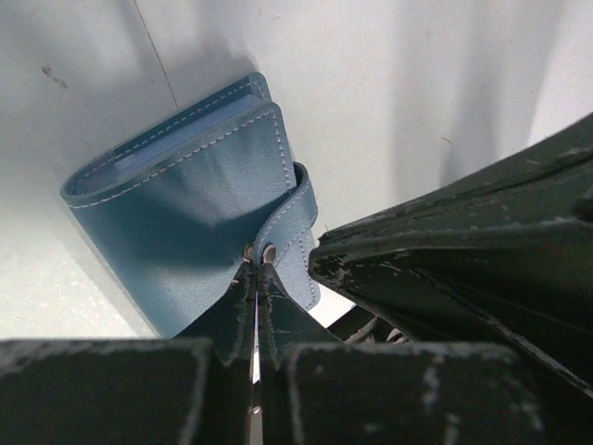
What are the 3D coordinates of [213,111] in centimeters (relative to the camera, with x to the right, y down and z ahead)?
(-2.8, -3.7, 13.3)

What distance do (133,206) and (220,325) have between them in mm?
49

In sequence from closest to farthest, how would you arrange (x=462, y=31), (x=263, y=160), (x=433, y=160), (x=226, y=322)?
1. (x=226, y=322)
2. (x=263, y=160)
3. (x=462, y=31)
4. (x=433, y=160)

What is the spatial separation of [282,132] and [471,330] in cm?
8.0

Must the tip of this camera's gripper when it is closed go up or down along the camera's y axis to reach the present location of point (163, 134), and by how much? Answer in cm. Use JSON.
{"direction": "up", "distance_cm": 4.8}

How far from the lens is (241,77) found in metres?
0.138

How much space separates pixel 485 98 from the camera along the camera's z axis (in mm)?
243

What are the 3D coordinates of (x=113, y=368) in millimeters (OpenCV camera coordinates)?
(-15, 12, 32)

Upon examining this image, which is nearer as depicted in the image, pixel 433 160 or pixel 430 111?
pixel 430 111

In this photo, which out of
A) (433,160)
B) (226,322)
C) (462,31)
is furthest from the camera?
(433,160)

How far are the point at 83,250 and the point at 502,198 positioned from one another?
0.403 feet

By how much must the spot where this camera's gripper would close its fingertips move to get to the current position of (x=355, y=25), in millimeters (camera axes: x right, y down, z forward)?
(38, -97, 11)

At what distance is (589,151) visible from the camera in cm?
7.9

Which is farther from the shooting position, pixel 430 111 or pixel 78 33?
pixel 430 111

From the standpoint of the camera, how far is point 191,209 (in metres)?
0.125

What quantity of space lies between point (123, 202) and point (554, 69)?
29.3cm

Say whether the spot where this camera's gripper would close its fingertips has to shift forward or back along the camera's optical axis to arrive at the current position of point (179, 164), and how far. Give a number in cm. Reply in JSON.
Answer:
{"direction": "back", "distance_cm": 3.3}

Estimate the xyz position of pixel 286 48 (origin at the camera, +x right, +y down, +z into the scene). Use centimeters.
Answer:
(-0.4, -6.3, 14.5)

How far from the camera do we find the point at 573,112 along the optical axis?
328 mm

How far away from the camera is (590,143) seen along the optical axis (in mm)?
80

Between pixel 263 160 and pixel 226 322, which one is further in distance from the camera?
pixel 263 160

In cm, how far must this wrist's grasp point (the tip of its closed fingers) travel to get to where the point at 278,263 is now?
1.2

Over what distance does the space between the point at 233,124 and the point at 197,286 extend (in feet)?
0.192

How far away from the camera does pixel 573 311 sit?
8.6 centimetres

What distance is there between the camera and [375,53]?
17.3 cm

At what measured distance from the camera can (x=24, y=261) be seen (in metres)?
0.118

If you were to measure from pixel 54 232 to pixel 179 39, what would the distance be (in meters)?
0.072
